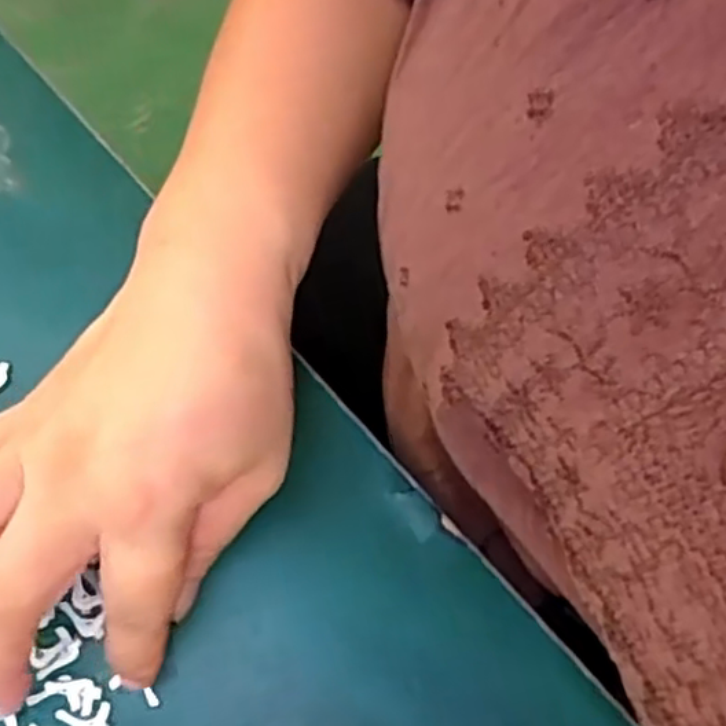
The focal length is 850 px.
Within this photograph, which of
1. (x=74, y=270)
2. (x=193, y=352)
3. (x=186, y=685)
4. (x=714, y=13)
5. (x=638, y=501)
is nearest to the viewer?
(x=714, y=13)

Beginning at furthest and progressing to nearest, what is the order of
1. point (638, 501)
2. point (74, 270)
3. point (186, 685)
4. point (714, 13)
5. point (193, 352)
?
1. point (74, 270)
2. point (186, 685)
3. point (193, 352)
4. point (638, 501)
5. point (714, 13)

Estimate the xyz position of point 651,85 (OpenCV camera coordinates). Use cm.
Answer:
(6.0, -5.8, 17.8)

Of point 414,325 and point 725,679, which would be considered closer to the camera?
point 725,679

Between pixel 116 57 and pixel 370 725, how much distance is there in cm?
108.6

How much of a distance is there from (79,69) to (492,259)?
1.069 m

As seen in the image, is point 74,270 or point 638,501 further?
point 74,270

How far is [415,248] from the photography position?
0.237 metres

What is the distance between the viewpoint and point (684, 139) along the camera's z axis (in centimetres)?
17.6

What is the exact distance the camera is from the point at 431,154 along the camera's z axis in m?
0.225

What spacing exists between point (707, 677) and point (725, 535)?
0.033 metres

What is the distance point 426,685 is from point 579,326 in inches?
5.76

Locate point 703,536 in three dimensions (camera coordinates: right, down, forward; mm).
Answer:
(72, 36, 185)

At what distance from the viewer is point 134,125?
1138mm

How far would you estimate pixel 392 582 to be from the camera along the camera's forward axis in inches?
11.54

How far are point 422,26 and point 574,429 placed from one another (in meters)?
0.129

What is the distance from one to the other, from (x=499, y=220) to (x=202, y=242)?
0.094 m

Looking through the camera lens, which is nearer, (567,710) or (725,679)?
(725,679)

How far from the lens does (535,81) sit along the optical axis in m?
0.193

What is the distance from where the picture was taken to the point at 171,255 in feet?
0.830

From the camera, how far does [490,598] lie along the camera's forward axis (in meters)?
0.293

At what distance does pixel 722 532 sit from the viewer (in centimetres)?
18.3

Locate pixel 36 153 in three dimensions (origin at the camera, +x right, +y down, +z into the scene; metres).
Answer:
(-0.133, -0.085, 0.337)
